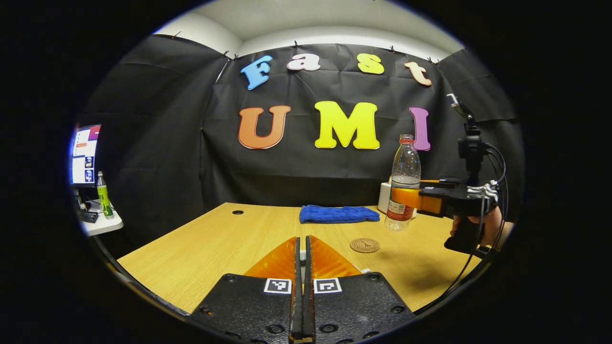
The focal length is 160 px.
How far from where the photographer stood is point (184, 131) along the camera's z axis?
0.629 m

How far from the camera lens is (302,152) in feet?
2.454

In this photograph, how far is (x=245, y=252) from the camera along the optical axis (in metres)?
0.315

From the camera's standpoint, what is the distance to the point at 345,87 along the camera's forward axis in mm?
727

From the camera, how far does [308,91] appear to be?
75.9cm

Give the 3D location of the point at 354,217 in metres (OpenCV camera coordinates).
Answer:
(0.196, 0.186, 0.556)

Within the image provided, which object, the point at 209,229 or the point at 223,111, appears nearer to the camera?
the point at 209,229

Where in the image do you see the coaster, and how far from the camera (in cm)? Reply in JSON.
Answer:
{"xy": [364, 245], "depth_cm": 36.5}

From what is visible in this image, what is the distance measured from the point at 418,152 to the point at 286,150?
72.5 centimetres

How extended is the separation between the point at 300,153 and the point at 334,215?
1.235ft

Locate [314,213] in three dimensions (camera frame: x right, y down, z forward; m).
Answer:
(0.039, 0.175, 0.592)

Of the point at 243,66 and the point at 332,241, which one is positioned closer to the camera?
the point at 332,241

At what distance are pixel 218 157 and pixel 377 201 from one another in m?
0.922

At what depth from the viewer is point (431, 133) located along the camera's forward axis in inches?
24.84

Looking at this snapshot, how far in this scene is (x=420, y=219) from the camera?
513mm

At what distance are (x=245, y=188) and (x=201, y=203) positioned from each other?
319 mm

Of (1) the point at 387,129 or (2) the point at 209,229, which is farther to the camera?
(1) the point at 387,129

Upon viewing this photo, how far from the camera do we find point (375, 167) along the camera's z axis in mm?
706
